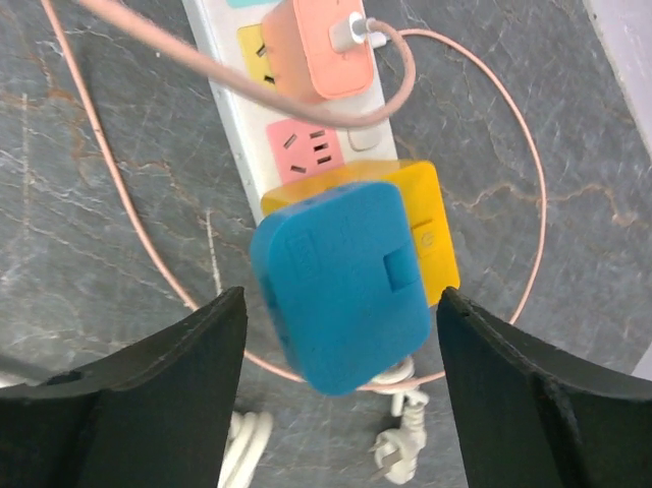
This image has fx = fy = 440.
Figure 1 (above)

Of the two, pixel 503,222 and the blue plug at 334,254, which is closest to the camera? the blue plug at 334,254
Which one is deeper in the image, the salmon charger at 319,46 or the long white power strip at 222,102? the long white power strip
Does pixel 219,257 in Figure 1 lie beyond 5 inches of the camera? yes
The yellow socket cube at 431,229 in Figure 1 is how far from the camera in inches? approx. 6.8 inches
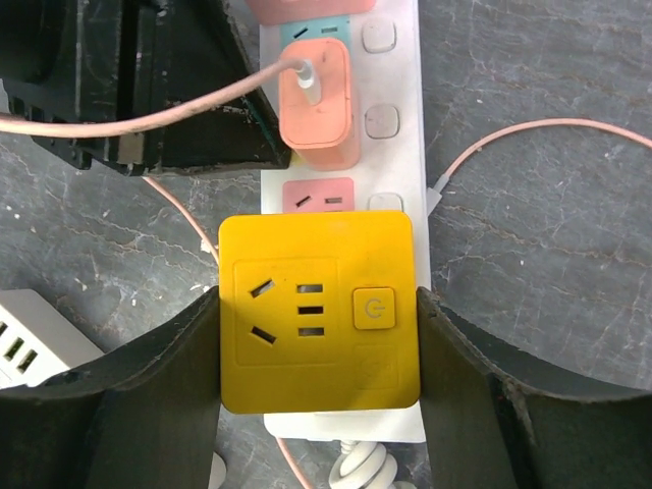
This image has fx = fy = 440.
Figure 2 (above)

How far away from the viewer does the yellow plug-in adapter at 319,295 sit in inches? approx. 5.0 inches
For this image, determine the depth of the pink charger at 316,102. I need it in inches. approx. 6.5 inches
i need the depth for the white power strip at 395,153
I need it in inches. approx. 8.0 inches
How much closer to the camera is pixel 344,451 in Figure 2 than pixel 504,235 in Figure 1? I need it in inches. 4.0 inches
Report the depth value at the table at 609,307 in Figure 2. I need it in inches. approx. 8.6 inches
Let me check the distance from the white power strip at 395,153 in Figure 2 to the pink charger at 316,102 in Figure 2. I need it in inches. approx. 2.1 inches
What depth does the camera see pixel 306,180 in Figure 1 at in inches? approx. 8.1 inches
